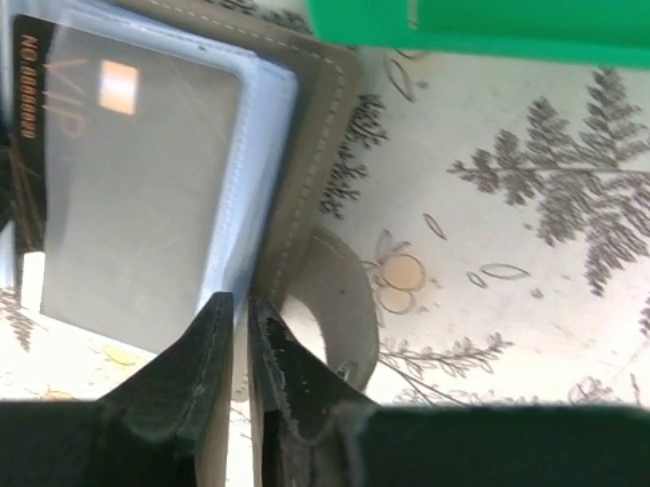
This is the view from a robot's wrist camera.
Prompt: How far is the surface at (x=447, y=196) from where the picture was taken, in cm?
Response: About 13.0 centimetres

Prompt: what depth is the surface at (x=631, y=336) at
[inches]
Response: About 5.3 inches

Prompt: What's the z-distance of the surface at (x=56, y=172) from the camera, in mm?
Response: About 138 millimetres

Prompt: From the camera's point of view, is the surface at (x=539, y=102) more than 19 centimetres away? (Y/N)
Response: N

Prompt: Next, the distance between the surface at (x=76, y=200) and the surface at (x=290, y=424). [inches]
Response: About 3.8 inches

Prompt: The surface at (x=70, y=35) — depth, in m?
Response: About 0.122 metres

